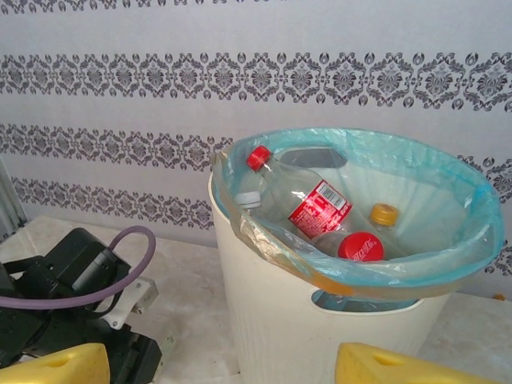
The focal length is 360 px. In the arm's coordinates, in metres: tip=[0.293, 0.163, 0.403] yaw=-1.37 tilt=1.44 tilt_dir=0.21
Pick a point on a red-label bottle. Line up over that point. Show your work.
Red-label bottle: pixel (315, 207)
Where the gripper would land: below the picture
Error right in the picture ≈ 0.097 m
Error up in the picture ≈ 0.282 m
Picture right, in the arm's axes = (cos(yaw), sin(yaw)) = (cos(-1.37), sin(-1.37)) = (0.199, -0.980)
Picture up, in the arm's axes = (-sin(yaw), cos(yaw)) = (0.980, 0.199)
Move = error right × picture right + error up × picture up = 0.097 × (0.199, -0.980) + 0.282 × (0.980, 0.199) = (0.296, -0.039) m
Goal = tip + move = (0.293, 0.163) + (0.296, -0.039) = (0.589, 0.124) m
Length of the move = √(0.296² + (-0.039)²) = 0.299 m
Lined up before moving (within 0.02 m)? 0.299 ≥ 0.02, so no
